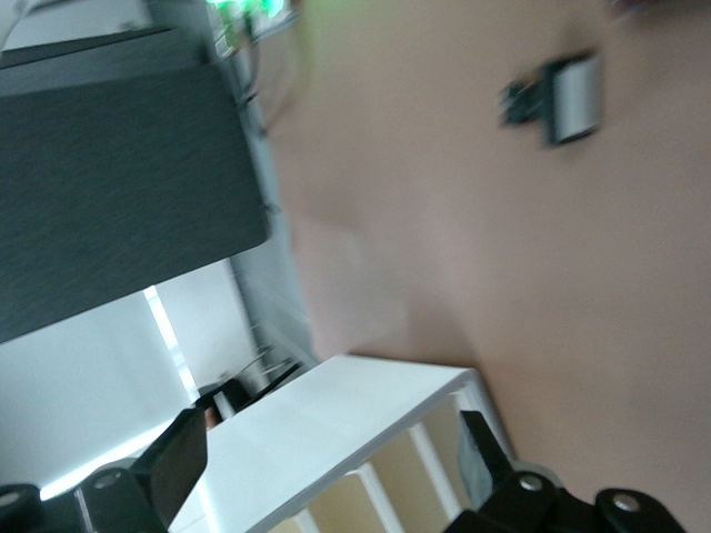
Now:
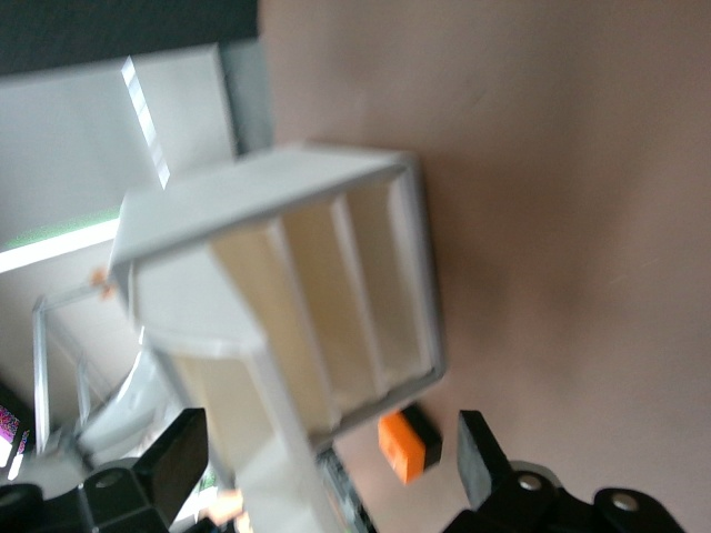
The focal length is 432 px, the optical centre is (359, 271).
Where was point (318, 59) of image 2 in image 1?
[354, 284]
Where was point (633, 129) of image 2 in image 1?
[691, 345]
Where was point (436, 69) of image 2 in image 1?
[478, 295]
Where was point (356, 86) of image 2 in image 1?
[397, 305]
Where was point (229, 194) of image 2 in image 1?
[307, 434]
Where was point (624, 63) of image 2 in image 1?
[661, 297]
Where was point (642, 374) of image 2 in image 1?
out of view
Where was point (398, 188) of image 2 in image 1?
[464, 396]
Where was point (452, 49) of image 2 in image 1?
[491, 281]
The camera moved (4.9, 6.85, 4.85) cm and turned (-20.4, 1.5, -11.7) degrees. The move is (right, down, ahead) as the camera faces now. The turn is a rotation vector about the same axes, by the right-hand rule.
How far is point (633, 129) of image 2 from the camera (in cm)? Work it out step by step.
Match in image 1: (691, 345)
Lens distortion: small
Corrected for the turn = (691, 345) rotated by (20.4, -1.5, 11.7) degrees = (661, 253)
Disparity in y = 253 - 129 = 124 px
Pixels from centre = 253 - 271 = -18 px
Depth = (focal length * move down - pixels from centre * move ahead) / disparity = (432 * 6.85 - (-18) * 4.85) / 124 = (2959.2 - (-87.3)) / 124 = 3046.5 / 124 = 24.6 cm
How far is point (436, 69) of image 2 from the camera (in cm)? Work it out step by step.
Match in image 1: (478, 295)
Lens distortion: small
Corrected for the turn = (478, 295) rotated by (20.4, -1.5, 11.7) degrees = (478, 163)
Disparity in y = 163 - 69 = 94 px
Pixels from centre = 163 - 271 = -108 px
Depth = (focal length * move down - pixels from centre * move ahead) / disparity = (432 * 6.85 - (-108) * 4.85) / 94 = (2959.2 - (-523.8)) / 94 = 3483 / 94 = 37.1 cm
